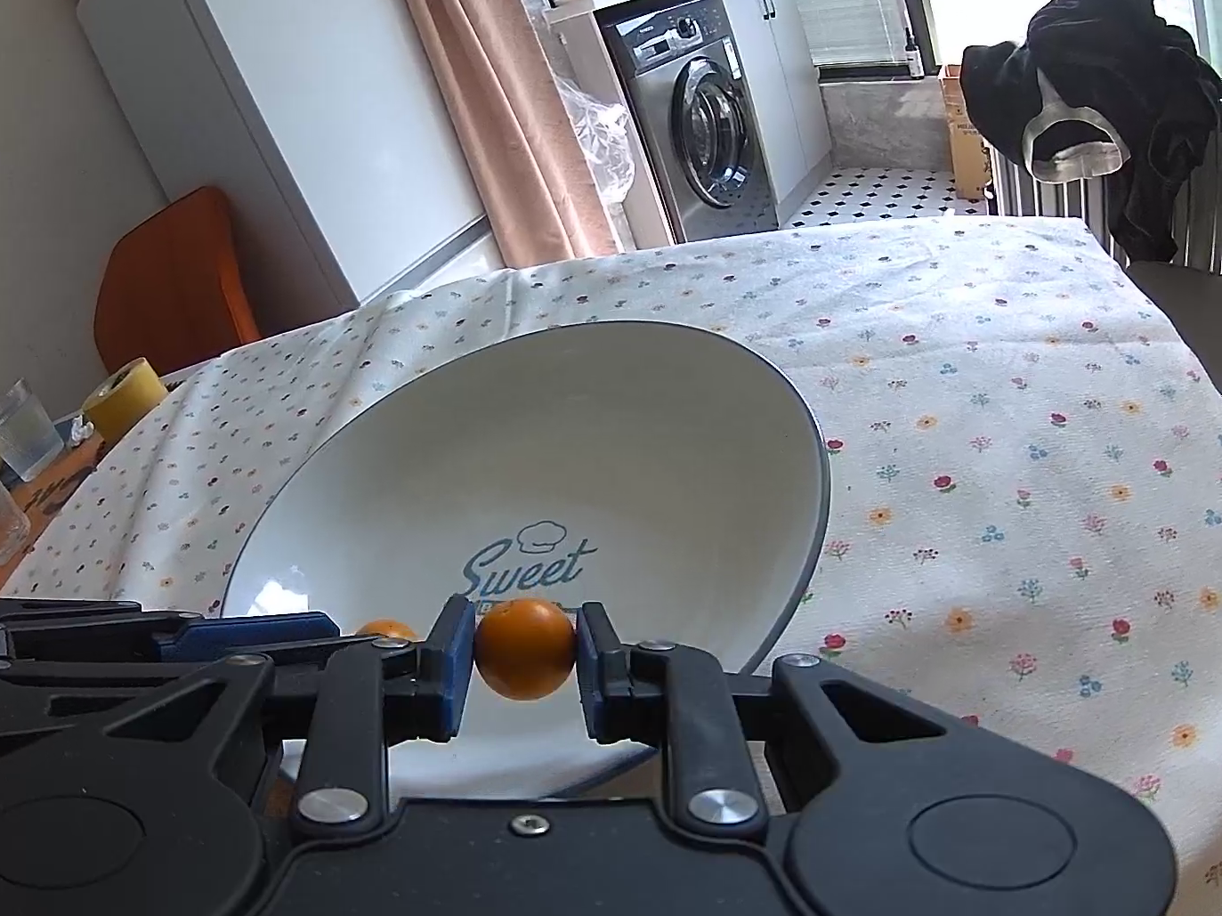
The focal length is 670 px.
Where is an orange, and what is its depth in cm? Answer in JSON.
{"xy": [521, 636], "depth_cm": 12.2}
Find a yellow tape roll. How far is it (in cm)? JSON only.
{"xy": [132, 392], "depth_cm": 52.4}
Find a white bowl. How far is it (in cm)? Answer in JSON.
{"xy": [641, 467], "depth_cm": 24.1}
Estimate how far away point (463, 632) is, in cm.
11.6
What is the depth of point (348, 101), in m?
0.95
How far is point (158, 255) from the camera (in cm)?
110.0
